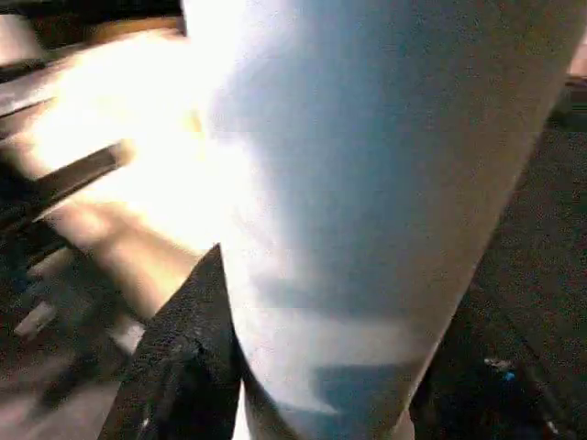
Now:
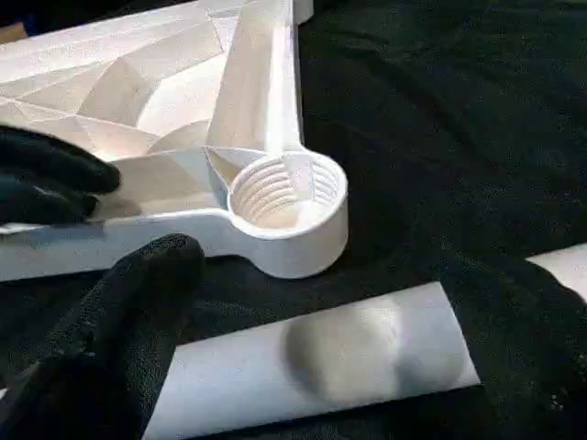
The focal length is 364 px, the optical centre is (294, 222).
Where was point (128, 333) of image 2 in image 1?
on the gripper
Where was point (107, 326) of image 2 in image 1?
on the gripper
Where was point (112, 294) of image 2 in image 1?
on the gripper
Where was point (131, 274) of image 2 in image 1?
on the gripper
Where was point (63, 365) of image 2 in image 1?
on the gripper
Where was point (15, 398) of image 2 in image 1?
on the gripper
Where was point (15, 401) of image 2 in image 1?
on the gripper
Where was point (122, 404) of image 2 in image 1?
on the gripper
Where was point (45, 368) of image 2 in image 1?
on the gripper
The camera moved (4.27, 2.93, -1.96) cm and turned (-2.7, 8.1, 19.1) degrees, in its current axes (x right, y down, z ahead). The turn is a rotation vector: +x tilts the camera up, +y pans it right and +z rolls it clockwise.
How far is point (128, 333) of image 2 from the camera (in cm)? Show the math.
In image 1: it moves with the camera, so can't triangulate
Estimated depth: about 6.5 cm
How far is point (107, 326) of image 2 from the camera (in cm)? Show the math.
In image 1: it moves with the camera, so can't triangulate
Estimated depth: about 6.2 cm
